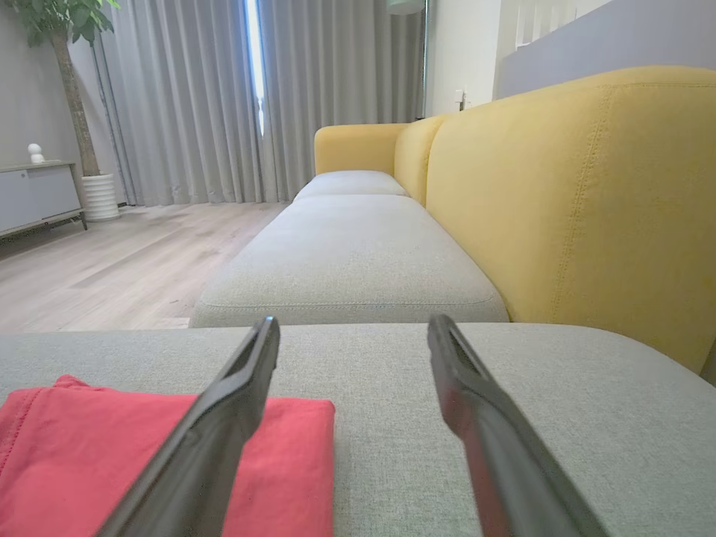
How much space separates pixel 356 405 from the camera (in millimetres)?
290

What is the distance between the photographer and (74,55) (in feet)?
9.767

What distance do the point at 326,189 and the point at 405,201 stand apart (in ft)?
1.959

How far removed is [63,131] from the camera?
2901mm

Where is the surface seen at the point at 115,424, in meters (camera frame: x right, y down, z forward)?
(-0.146, 0.093, 0.207)

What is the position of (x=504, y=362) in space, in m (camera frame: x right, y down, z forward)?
(0.146, 0.093, 0.362)

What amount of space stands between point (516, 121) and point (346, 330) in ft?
1.805

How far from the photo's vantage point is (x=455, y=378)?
8.2 cm

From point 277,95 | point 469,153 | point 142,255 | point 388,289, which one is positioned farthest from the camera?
point 277,95

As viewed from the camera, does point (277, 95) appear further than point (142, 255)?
Yes

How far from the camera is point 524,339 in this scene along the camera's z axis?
0.415 m

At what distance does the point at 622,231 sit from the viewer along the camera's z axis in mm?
514

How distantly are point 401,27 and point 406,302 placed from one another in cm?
340.9

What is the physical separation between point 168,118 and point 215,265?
235.3 cm

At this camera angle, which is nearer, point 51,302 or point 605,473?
point 605,473

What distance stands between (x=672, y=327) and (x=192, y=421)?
28.06 inches

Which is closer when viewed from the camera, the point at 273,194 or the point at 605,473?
the point at 605,473

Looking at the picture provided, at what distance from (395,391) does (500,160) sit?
0.601 meters

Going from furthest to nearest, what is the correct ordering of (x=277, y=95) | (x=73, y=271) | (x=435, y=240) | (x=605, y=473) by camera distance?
(x=277, y=95)
(x=73, y=271)
(x=435, y=240)
(x=605, y=473)

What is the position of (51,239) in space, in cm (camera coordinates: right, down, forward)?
(-209.1, -19.9, 243.0)

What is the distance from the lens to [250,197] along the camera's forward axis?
3.711 m

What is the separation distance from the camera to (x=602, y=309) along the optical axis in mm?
551

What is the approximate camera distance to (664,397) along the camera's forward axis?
31.8cm
